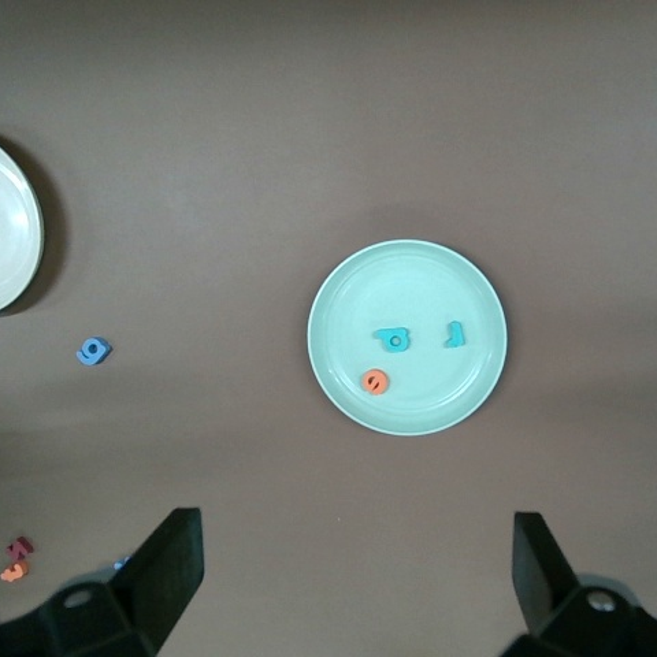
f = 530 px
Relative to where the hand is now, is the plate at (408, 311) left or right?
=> Right
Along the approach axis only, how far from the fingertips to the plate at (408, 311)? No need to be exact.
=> 39 cm
